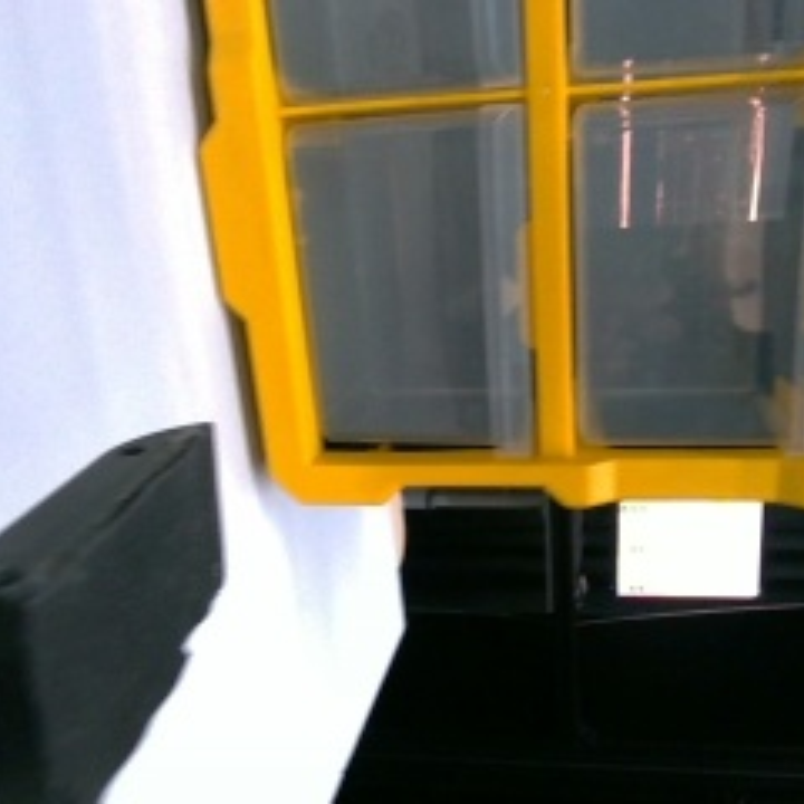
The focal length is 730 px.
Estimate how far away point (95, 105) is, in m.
0.19
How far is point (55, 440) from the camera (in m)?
0.17
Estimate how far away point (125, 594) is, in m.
0.07
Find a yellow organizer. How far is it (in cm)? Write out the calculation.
Location: (591, 474)
Edges: (571, 72), (571, 504)
Apparent span = 504 - 72 = 432 px
Actual span ~ 14.1 cm
Depth = focal length * actual span / apparent span = 730 * 14.1 / 432 = 23.8 cm
